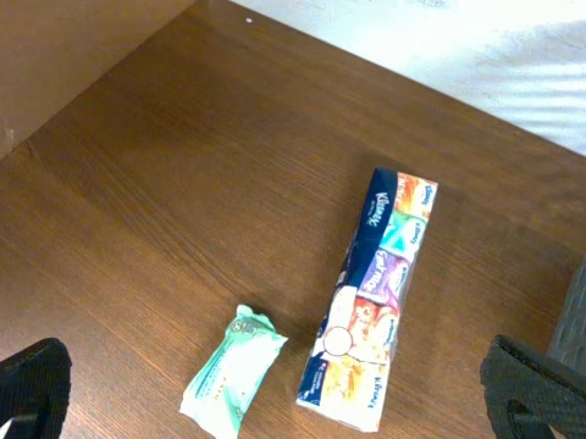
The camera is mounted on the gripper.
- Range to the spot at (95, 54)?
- 23.3 in.
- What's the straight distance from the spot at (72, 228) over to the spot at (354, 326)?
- It comes to 14.4 in.
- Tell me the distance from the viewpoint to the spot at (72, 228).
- The depth is 19.4 in.
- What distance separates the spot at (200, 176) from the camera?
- I'd say 20.7 in.
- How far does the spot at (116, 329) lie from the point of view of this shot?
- The camera is 17.0 in from the spot at (116, 329).
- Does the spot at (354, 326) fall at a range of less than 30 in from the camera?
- Yep.
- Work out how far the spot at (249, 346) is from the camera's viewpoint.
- The spot at (249, 346) sits about 15.0 in away.
